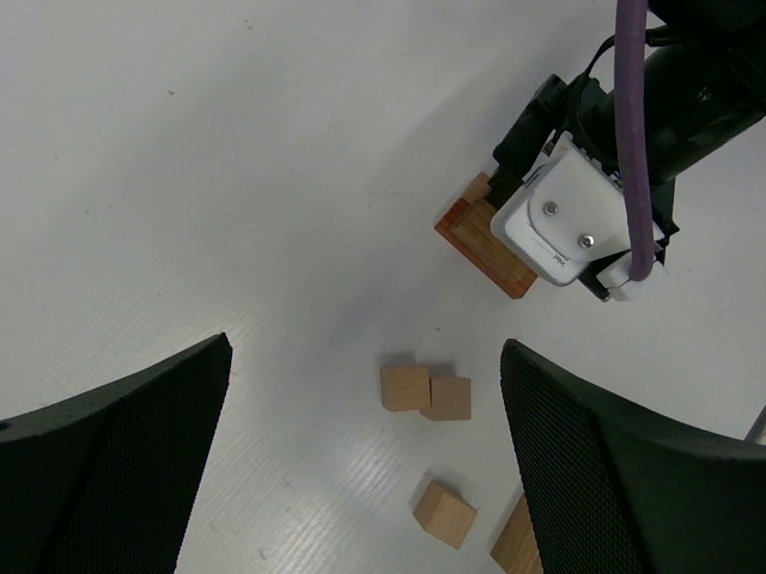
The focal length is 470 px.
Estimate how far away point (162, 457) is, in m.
0.105
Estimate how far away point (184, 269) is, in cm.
33.5
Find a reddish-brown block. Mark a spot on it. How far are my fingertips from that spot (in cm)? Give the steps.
Where the fingertips would meet: pixel (362, 345), depth ~ 14.9 cm
Reddish-brown block: pixel (405, 385), depth ~ 32.9 cm
Ahead = object depth - fingertip depth = 32.9 - 14.9 = 18.0 cm
Right of the fingertips ~ 2.3 cm
Down from the fingertips ~ 4.9 cm
Distance = sqrt(ahead**2 + right**2 + down**2) = sqrt(18.0**2 + 2.3**2 + 4.9**2) = 18.8 cm
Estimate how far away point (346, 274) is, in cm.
35.9
